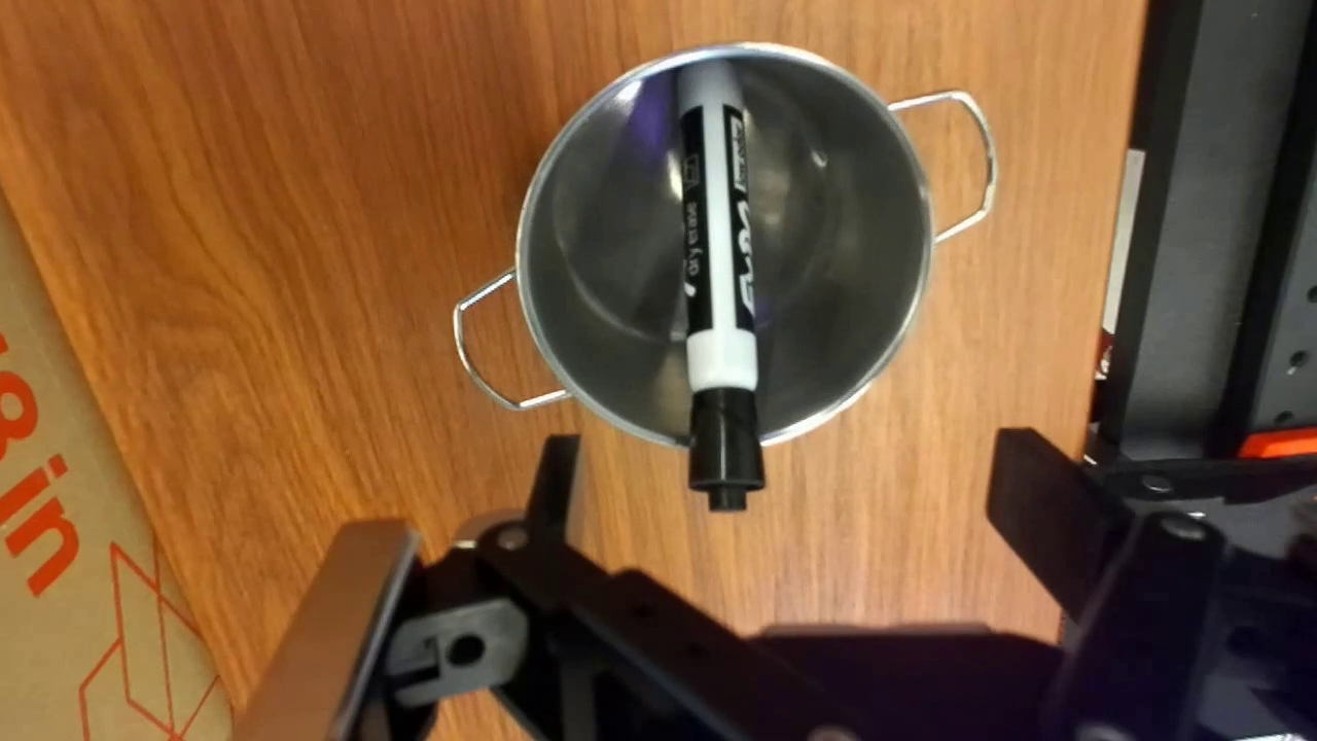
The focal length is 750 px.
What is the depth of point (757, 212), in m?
0.230
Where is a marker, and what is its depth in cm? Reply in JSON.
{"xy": [720, 358], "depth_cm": 17.9}
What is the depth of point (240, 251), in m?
0.236
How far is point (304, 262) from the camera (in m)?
0.239
